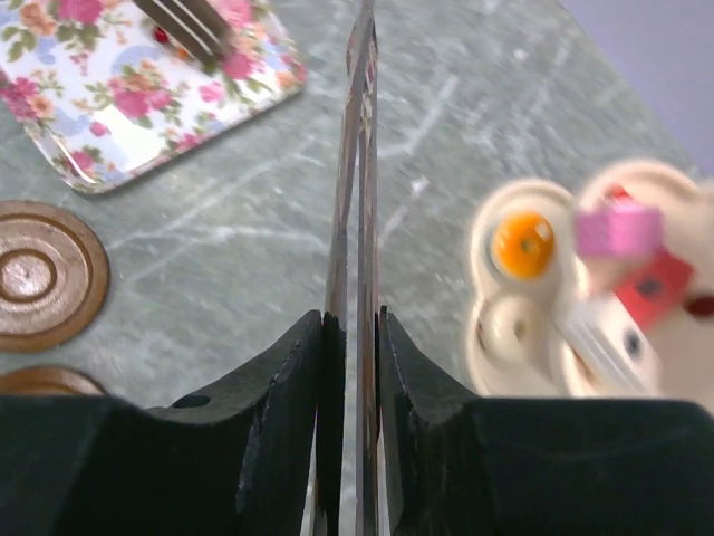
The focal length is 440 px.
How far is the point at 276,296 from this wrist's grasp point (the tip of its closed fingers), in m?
0.244

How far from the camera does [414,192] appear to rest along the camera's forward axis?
0.428 metres

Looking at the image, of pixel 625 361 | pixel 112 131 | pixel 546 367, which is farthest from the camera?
pixel 546 367

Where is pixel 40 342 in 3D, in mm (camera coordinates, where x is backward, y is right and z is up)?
(-318, -238, -56)

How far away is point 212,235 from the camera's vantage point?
0.367 m

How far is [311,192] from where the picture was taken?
395 millimetres

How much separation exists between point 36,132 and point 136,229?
95mm

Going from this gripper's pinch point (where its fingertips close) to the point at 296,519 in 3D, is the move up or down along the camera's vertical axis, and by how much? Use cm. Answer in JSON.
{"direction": "down", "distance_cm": 4.1}

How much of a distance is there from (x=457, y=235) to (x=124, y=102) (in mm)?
316

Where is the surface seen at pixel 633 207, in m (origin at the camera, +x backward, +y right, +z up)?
(-0.296, 0.182, 0.040)

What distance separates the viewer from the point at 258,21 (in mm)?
382

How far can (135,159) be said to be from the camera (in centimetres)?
34.8

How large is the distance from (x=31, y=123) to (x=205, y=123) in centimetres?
12.2

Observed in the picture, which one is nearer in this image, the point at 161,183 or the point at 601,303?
the point at 601,303

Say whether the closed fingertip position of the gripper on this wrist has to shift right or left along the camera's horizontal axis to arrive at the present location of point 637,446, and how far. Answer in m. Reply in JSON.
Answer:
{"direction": "right", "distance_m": 0.025}

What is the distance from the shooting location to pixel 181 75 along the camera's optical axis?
0.361 m

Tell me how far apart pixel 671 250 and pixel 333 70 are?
1.070 ft

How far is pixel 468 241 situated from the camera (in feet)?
1.426

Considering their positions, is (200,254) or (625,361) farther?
(200,254)

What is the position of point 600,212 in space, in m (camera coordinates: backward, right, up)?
(-0.297, 0.161, 0.036)

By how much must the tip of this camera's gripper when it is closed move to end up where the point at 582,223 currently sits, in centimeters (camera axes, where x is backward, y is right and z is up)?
(-15.8, 15.8, 4.8)

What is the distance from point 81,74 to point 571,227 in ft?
1.280

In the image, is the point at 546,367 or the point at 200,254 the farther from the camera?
the point at 546,367

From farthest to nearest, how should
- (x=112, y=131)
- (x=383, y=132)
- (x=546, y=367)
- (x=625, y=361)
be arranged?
(x=546, y=367)
(x=383, y=132)
(x=112, y=131)
(x=625, y=361)

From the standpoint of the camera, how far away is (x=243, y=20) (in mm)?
378

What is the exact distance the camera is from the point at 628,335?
28.3 centimetres

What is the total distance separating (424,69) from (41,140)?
1.099 ft
